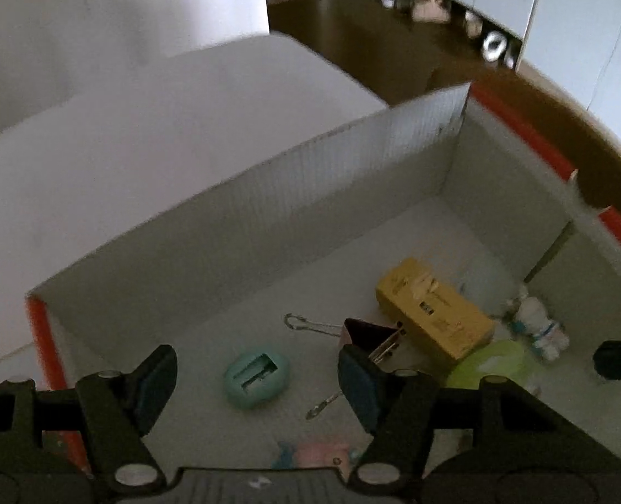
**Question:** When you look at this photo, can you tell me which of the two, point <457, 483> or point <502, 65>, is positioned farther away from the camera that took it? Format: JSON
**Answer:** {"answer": "point <502, 65>"}

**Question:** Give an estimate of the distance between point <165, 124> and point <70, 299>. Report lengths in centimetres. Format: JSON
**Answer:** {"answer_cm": 23.4}

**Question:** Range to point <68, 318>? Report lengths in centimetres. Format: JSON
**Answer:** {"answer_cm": 17.9}

